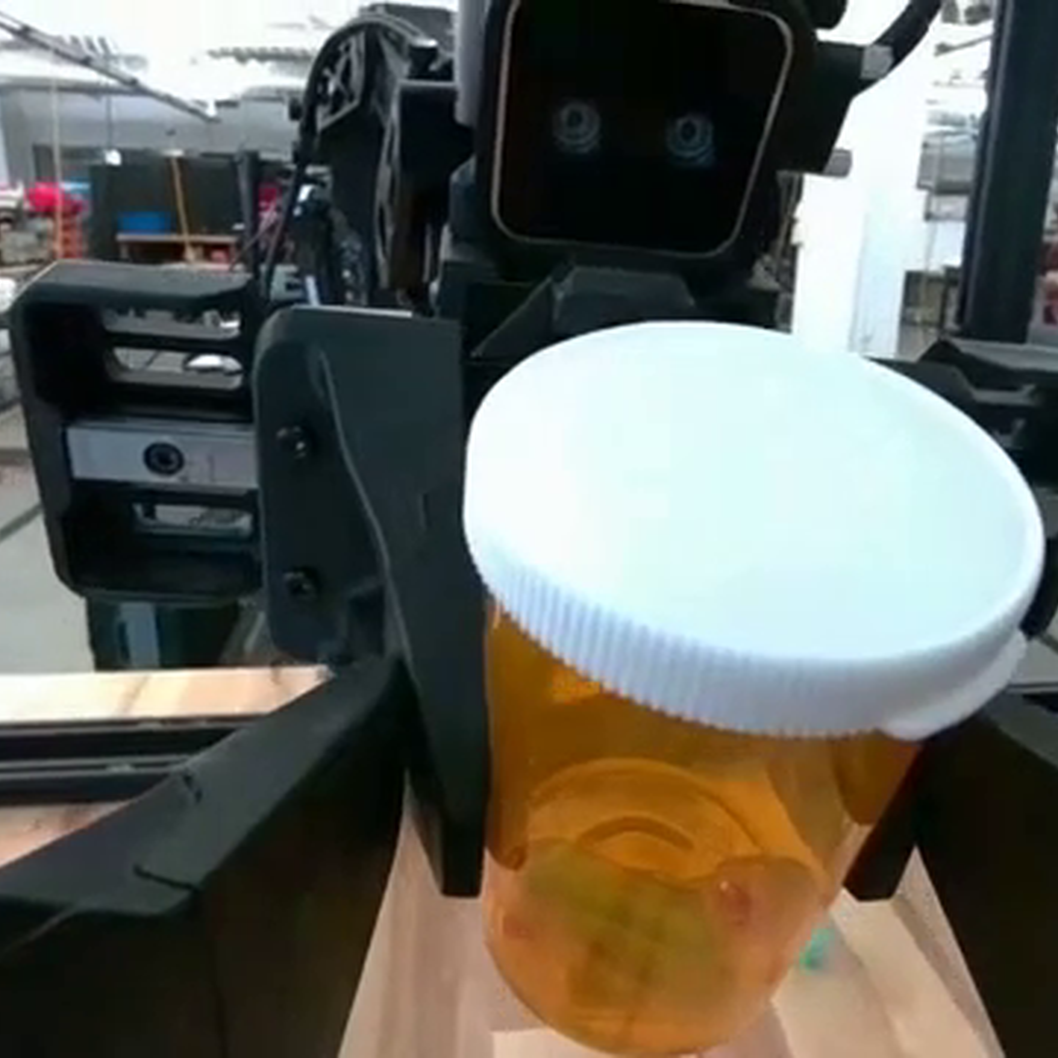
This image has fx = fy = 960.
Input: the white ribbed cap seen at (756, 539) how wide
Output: about 4.2 centimetres
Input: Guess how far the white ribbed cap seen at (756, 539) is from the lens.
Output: about 6.8 centimetres
